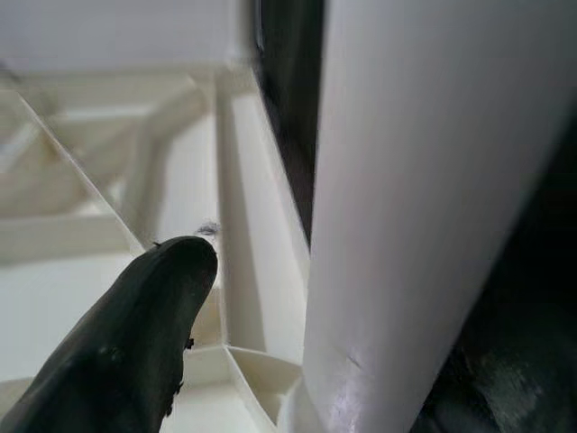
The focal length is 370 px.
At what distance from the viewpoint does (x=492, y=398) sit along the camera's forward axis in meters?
0.066

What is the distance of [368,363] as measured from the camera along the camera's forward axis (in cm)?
6.7

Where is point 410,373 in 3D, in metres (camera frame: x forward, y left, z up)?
(0.066, -0.022, -0.030)

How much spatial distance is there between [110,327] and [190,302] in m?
0.018

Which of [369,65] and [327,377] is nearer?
[369,65]

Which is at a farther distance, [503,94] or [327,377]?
[327,377]

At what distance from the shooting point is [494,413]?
0.066 metres

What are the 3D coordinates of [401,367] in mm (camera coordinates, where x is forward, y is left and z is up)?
(65, -20, -28)

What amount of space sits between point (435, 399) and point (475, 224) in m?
0.035

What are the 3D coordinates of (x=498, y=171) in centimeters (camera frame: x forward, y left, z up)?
(5.6, -3.2, 0.6)

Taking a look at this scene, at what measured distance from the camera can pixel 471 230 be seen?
2.37 inches

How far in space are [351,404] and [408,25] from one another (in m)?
0.069

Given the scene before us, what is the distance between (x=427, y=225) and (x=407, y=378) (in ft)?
0.097

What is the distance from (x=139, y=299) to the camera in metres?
0.067

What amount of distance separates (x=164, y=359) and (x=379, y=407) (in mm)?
42

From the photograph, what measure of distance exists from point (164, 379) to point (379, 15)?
6.9 cm

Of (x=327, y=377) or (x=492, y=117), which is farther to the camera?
(x=327, y=377)

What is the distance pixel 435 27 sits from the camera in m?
0.050

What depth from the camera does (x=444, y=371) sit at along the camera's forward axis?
0.228 ft

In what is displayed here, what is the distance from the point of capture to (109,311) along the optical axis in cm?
6.4

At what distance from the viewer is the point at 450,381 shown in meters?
0.069
